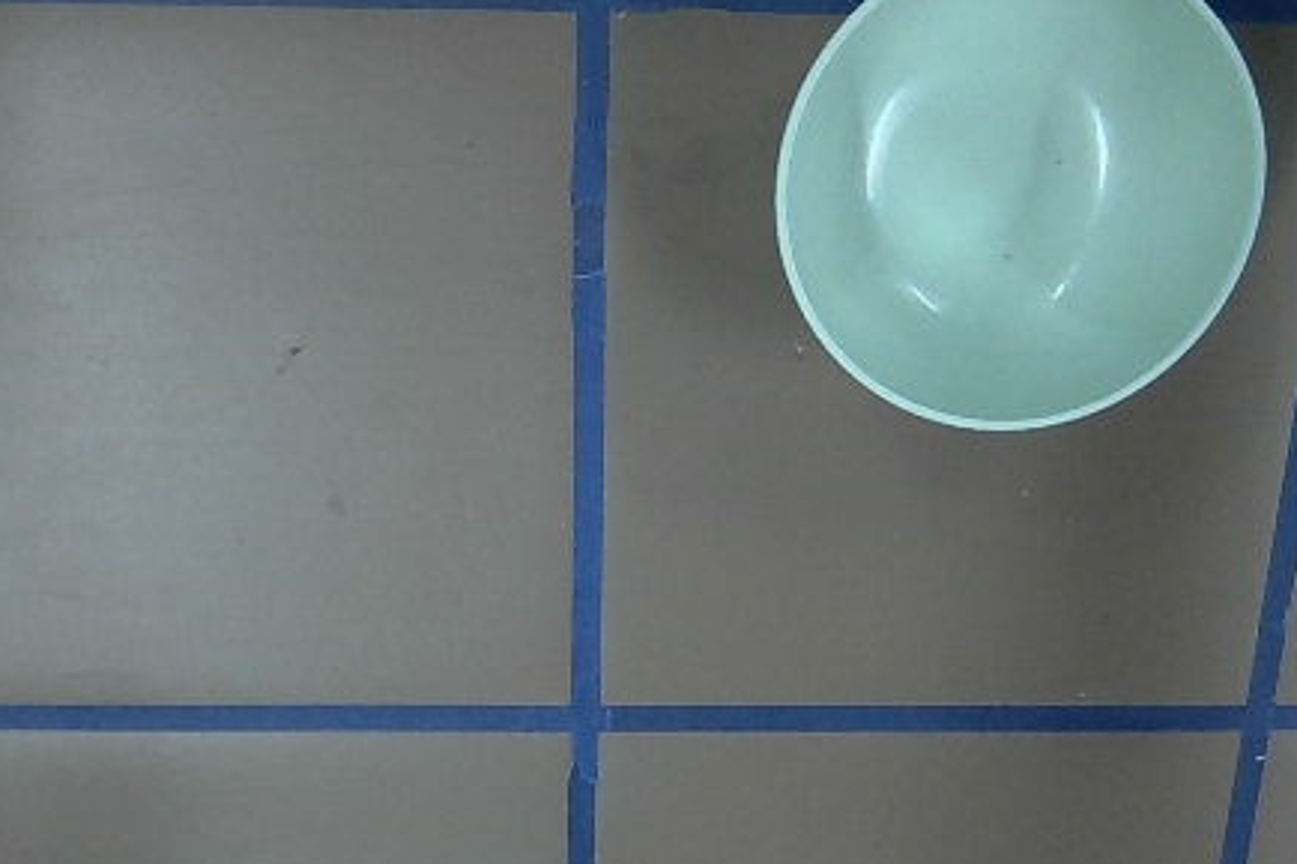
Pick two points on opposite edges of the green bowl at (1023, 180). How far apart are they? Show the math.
True span ≈ 13.4 cm
Edge pixels: (778, 180), (1262, 180)
Apparent span = 1262 − 778 = 484 px
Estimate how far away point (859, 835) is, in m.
0.505
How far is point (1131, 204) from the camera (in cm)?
42.2
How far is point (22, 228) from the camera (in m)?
0.430
